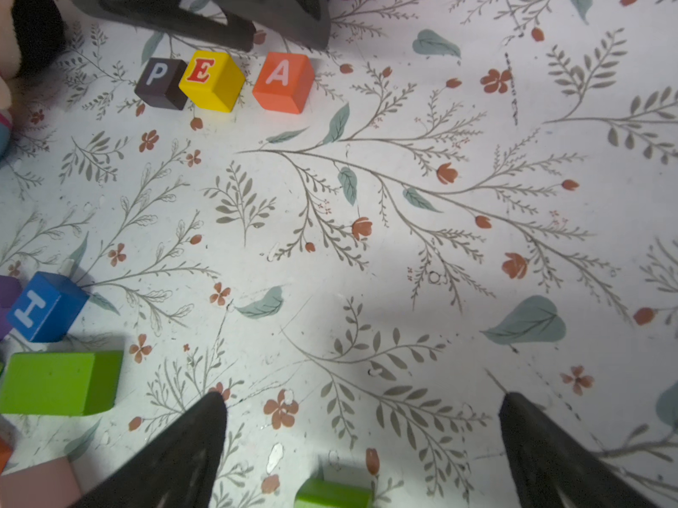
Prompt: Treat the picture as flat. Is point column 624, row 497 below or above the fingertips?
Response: below

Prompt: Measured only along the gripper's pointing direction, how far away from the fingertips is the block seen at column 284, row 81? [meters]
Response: approx. 0.138 meters

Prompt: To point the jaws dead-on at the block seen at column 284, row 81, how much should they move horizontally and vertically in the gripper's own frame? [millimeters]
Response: 51 millimeters left / 96 millimeters up

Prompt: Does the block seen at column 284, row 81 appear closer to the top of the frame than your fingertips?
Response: yes

